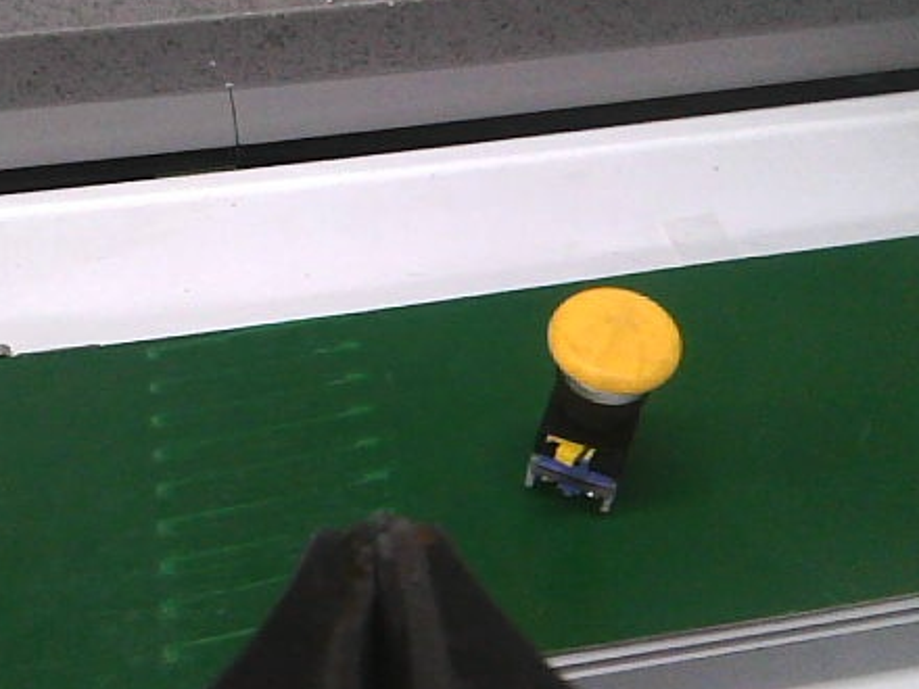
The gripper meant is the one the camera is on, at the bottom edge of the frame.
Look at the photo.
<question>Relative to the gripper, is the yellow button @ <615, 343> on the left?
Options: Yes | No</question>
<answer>No</answer>
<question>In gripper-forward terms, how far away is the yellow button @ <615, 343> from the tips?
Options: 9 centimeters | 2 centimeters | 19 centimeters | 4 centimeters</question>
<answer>19 centimeters</answer>
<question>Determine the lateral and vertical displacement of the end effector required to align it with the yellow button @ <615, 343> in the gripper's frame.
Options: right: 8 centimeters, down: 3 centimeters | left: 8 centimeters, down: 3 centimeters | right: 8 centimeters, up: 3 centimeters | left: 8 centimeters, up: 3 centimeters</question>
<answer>right: 8 centimeters, down: 3 centimeters</answer>
